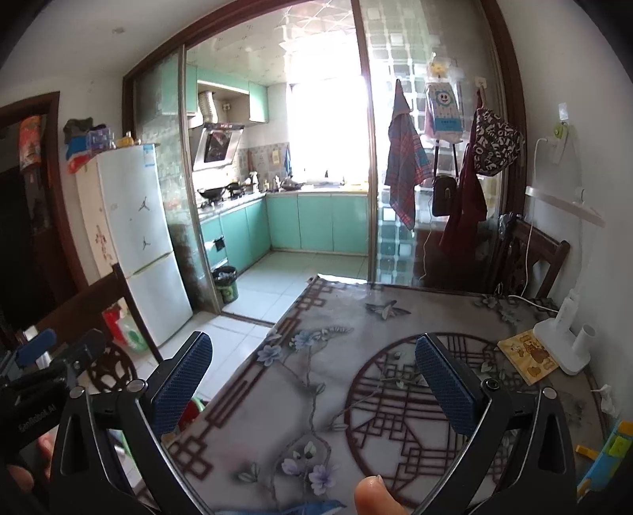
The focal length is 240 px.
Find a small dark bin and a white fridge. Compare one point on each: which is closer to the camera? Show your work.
Small dark bin: pixel (225, 276), depth ≈ 204.3 cm
White fridge: pixel (117, 185), depth ≈ 110.8 cm
Compare the depths: 110.8 < 204.3
Closer: white fridge
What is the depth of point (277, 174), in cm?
327.5
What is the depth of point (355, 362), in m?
0.48
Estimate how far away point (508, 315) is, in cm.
52.5
